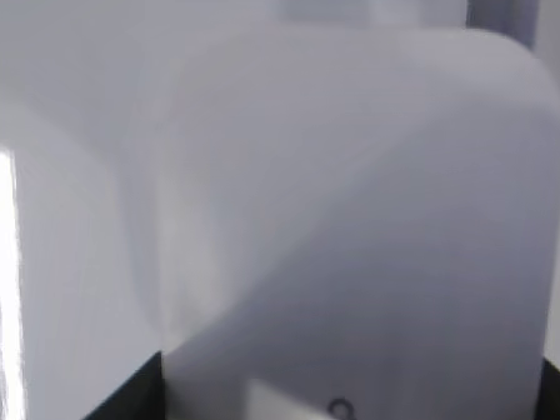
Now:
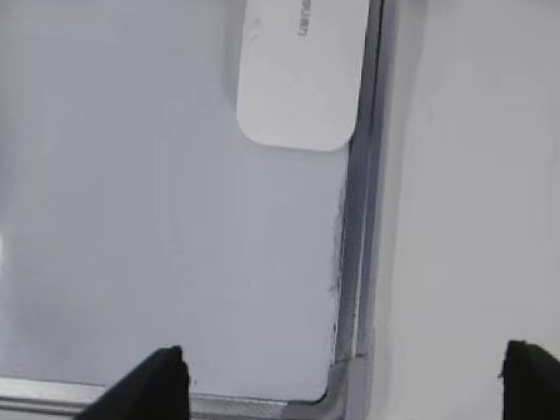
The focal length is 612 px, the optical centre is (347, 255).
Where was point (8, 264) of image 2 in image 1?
out of view
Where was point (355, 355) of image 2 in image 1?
out of view
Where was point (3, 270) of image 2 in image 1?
out of view
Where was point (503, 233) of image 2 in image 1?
out of view
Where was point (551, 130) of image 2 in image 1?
out of view
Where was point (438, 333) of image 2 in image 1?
out of view
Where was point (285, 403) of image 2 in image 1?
out of view
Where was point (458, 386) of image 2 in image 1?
out of view
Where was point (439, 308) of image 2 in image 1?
out of view
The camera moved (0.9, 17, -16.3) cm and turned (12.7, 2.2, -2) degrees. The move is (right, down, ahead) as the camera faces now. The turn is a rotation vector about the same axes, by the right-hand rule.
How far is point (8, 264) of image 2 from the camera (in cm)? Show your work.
Same point in image 1: out of view, so can't triangulate
Depth ≈ 35.4 cm
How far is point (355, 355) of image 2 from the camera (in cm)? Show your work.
Same point in image 1: out of view, so can't triangulate
Depth ≈ 33.7 cm
